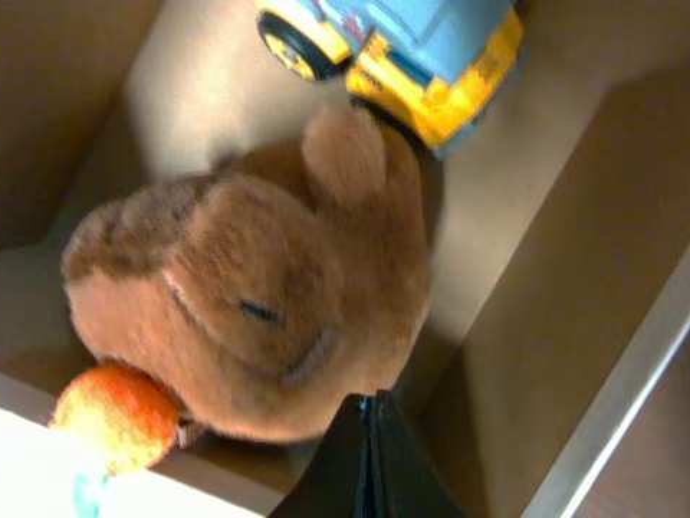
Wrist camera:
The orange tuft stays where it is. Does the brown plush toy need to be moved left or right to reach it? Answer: Left.
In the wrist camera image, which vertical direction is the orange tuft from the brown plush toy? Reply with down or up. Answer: Down.
